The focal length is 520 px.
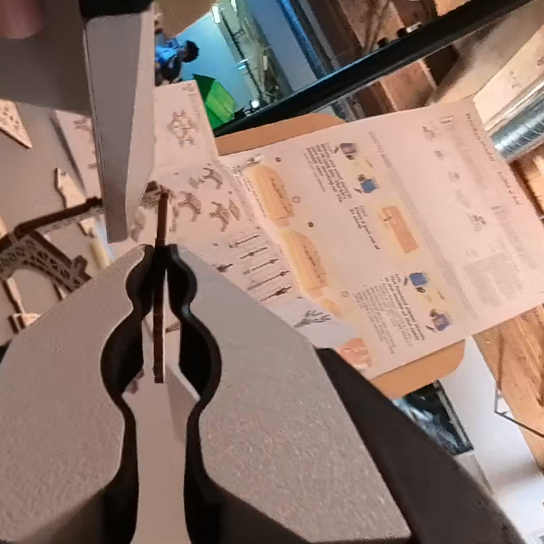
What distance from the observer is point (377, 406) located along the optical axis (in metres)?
0.087

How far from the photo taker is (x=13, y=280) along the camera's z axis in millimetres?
250

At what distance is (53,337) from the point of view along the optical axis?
89mm

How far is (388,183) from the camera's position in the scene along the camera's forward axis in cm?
67.7

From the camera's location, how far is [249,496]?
0.068 meters

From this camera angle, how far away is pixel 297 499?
0.228 feet

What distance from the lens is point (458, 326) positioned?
637mm

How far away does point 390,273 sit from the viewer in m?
0.629
